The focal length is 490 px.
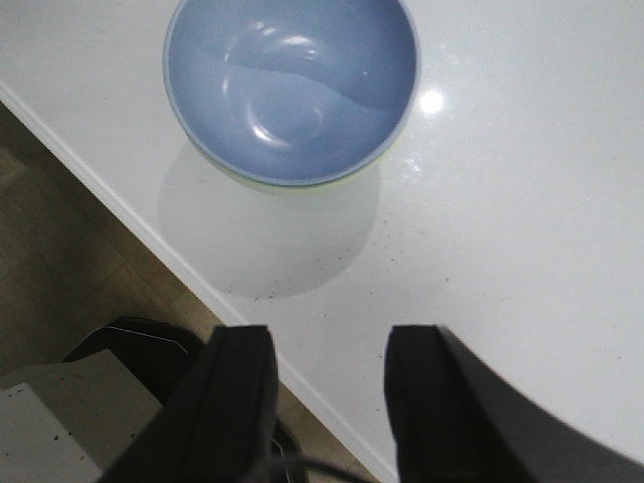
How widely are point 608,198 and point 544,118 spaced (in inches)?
2.60

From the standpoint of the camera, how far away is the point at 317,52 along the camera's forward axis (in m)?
0.317

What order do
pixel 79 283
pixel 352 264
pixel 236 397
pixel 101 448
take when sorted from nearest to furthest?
pixel 236 397
pixel 352 264
pixel 101 448
pixel 79 283

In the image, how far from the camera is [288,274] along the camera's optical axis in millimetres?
306

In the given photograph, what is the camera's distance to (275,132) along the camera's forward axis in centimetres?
31.5

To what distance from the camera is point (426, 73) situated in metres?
0.346

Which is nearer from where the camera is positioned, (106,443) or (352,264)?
(352,264)

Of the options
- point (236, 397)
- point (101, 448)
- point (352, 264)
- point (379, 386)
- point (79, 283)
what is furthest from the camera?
point (79, 283)

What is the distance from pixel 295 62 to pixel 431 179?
115 millimetres

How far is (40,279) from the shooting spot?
1.186 m

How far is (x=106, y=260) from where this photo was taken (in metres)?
1.195

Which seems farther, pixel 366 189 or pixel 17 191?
pixel 17 191

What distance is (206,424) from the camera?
0.081 meters

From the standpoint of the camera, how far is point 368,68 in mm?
303

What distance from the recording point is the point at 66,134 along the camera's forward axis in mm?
338

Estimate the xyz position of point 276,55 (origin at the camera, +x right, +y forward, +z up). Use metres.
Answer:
(-0.027, 0.317, 0.111)

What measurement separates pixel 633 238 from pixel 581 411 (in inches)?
4.35

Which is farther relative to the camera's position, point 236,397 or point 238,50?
point 238,50

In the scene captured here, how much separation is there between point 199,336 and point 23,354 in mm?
401

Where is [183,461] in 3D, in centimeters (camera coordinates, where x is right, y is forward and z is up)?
(-2.0, 7.4, -3.4)

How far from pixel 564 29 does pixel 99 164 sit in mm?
335

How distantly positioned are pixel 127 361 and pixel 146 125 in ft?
2.379

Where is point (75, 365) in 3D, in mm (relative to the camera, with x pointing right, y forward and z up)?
(-382, 786, -214)
